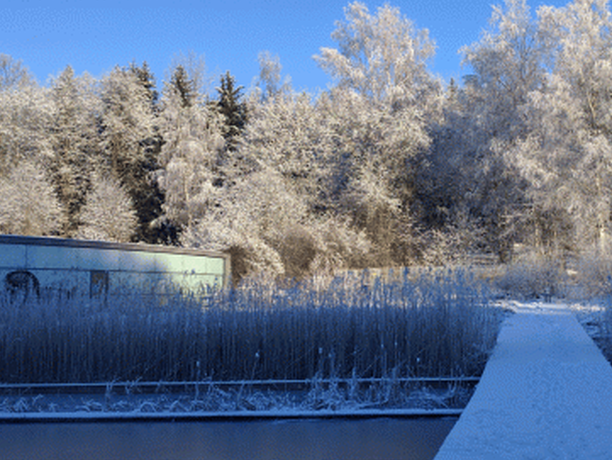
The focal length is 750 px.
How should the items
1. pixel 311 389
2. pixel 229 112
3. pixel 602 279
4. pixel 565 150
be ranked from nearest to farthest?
pixel 311 389 < pixel 602 279 < pixel 565 150 < pixel 229 112

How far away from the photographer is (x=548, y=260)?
1743 centimetres

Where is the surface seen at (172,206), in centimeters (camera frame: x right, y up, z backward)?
(-462, 88, -2781)

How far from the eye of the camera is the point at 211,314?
7.62 meters

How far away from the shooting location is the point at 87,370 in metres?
7.40

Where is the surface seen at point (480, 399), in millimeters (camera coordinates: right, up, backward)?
(1145, -1116, -4856)

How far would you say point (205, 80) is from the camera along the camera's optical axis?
108 feet

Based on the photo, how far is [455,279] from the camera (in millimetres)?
9344

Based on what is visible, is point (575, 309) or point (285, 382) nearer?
point (285, 382)

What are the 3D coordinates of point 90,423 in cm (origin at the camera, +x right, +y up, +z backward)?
(-153, -140, -592)

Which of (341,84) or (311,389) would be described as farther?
(341,84)

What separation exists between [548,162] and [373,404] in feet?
51.4

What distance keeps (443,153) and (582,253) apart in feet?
30.0

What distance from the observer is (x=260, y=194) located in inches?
919

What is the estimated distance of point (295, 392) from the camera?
671cm

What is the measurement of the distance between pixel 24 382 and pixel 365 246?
16255mm

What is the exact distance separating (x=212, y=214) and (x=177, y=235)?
5.57 m

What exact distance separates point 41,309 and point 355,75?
18328 mm

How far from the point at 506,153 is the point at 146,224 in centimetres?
1554

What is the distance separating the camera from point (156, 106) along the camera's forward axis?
32.6m

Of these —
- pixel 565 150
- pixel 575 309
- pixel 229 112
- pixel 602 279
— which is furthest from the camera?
pixel 229 112

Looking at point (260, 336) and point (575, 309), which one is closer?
point (260, 336)

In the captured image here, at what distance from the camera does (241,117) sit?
1256 inches
